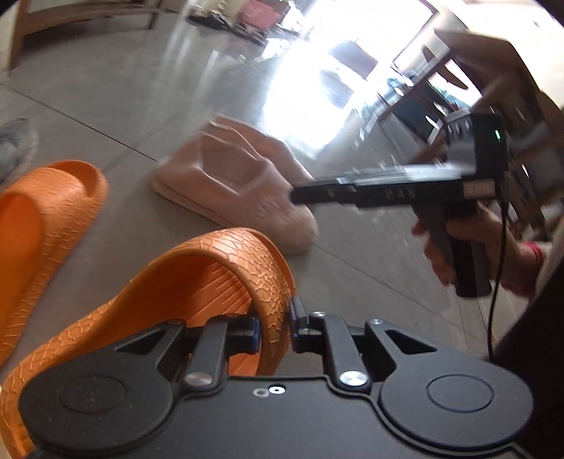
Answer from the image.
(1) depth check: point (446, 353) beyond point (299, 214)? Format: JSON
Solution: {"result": false}
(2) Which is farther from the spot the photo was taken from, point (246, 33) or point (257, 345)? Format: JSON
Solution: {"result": "point (246, 33)"}
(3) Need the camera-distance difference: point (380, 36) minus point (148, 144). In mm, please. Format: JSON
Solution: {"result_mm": 2592}
